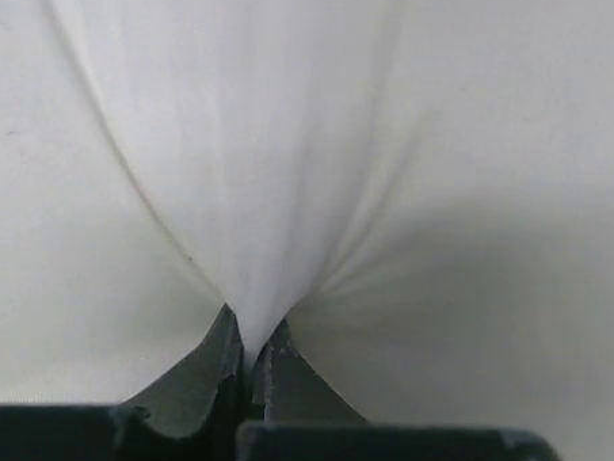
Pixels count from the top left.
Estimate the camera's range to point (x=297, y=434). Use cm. About 3.3 centimeters.
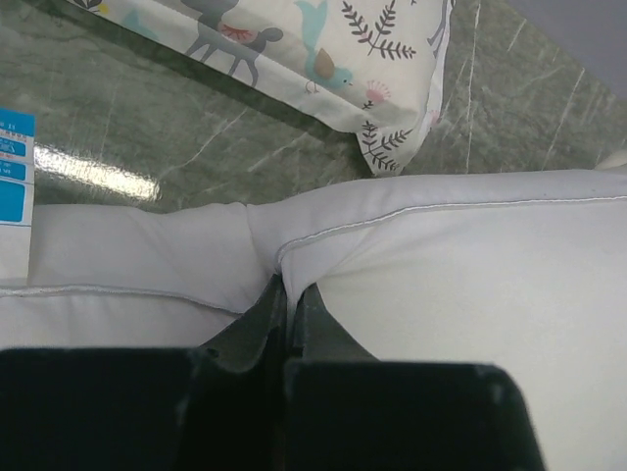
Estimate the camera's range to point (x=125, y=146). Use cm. About 31.1 centimeters.
